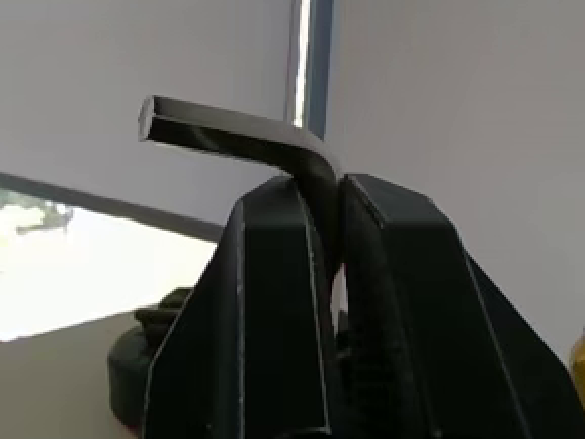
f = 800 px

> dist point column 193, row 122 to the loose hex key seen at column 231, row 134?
about 0.005 metres
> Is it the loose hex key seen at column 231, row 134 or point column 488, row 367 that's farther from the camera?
the loose hex key seen at column 231, row 134
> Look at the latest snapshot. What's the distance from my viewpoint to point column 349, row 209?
about 0.088 metres
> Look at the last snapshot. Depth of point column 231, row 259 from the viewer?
about 0.076 metres
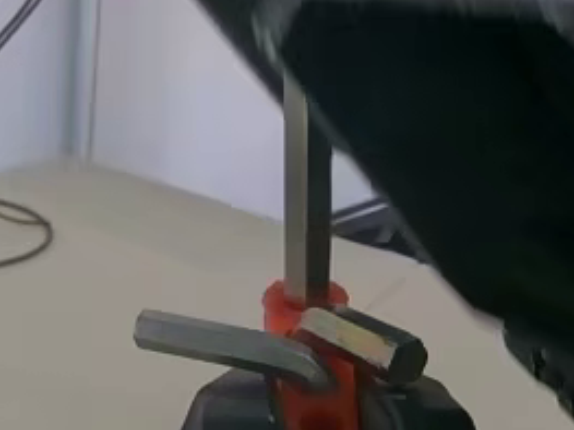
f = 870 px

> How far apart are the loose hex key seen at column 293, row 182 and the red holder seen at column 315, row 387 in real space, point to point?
about 0.022 metres
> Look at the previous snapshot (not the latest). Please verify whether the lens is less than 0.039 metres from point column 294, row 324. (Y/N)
N
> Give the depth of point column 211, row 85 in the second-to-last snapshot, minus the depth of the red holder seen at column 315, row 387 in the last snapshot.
0.810 metres
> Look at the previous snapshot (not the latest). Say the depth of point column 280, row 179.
about 0.092 metres
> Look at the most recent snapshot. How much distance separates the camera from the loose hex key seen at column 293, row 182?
about 0.090 metres
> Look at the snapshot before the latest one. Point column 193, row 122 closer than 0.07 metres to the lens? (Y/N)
N
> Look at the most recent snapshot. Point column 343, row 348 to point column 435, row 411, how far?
about 0.012 metres
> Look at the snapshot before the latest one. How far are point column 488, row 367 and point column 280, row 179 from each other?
about 0.034 metres
